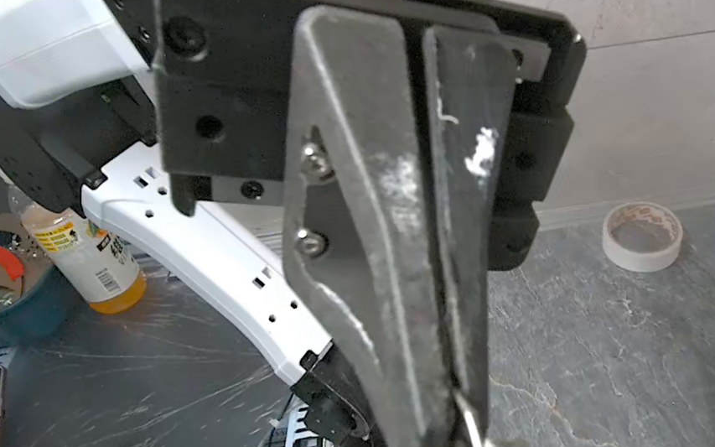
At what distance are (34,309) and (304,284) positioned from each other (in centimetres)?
66.9

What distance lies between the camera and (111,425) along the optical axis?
0.63 meters

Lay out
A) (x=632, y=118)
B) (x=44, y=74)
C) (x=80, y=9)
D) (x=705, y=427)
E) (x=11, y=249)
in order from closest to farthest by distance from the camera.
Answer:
1. (x=80, y=9)
2. (x=44, y=74)
3. (x=705, y=427)
4. (x=632, y=118)
5. (x=11, y=249)

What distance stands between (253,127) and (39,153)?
33.8 centimetres

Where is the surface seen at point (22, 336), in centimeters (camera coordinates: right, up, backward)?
(-36.3, -12.1, -72.9)

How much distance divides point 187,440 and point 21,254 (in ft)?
1.14

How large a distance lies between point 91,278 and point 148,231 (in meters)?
0.31

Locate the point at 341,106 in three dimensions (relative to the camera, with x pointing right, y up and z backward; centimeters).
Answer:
(-0.2, 1.9, -10.5)

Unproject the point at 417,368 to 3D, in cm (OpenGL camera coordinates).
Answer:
(1.0, -2.1, -8.6)

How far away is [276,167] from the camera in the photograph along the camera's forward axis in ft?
0.49

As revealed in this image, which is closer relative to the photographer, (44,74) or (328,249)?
(328,249)

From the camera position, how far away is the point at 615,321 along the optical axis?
0.56m

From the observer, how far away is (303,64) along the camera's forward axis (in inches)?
4.50

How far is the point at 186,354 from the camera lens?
2.214 feet

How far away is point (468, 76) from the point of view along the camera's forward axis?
0.11 metres

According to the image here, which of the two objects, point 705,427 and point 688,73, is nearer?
point 705,427

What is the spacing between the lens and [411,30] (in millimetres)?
121

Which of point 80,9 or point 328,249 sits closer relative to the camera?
point 328,249

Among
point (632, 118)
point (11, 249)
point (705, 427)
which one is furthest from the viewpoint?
point (11, 249)

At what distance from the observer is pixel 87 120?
0.45 m

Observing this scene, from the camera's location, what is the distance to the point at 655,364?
1.674ft

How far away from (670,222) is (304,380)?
0.45m

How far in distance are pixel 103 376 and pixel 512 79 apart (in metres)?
0.67
